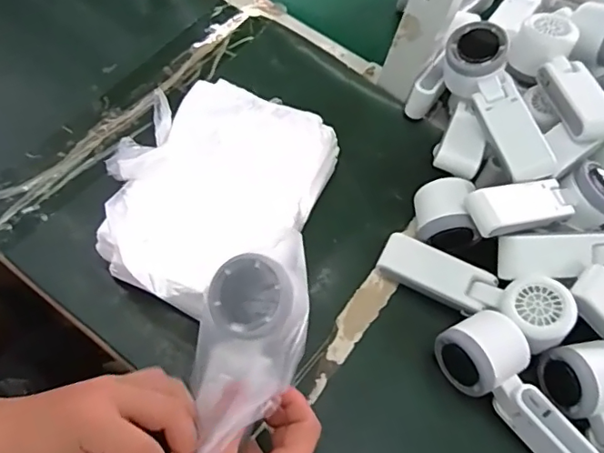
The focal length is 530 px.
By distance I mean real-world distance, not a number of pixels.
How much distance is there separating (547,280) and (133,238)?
353mm

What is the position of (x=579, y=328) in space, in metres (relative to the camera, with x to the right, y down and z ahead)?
(0.237, 0.088, 0.478)

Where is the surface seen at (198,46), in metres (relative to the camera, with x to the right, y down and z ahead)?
(-0.121, -0.208, 0.619)

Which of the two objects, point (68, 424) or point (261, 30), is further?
point (261, 30)

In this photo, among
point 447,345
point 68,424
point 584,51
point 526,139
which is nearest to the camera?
point 68,424

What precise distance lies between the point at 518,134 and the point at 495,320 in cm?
18.1

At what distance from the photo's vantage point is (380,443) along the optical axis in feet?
1.46

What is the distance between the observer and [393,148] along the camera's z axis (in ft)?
1.96

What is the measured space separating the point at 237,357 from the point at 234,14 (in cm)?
46.4

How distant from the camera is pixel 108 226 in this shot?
1.445 feet

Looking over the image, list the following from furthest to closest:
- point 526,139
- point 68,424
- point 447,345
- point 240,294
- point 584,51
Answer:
1. point 584,51
2. point 526,139
3. point 447,345
4. point 240,294
5. point 68,424

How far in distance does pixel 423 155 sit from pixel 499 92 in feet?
0.31

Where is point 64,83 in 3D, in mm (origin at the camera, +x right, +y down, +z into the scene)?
(-261, -157, 572)

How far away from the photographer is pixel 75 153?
0.53m

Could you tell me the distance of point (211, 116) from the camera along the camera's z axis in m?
0.50

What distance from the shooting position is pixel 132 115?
556 mm

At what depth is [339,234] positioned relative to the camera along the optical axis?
534 mm

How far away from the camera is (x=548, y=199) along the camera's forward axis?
0.50 meters

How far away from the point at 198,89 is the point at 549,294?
372 millimetres

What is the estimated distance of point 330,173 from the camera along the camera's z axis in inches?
21.28

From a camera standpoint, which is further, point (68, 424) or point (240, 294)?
point (240, 294)

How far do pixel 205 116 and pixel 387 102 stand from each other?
0.22 meters

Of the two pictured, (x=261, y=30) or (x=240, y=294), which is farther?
(x=261, y=30)
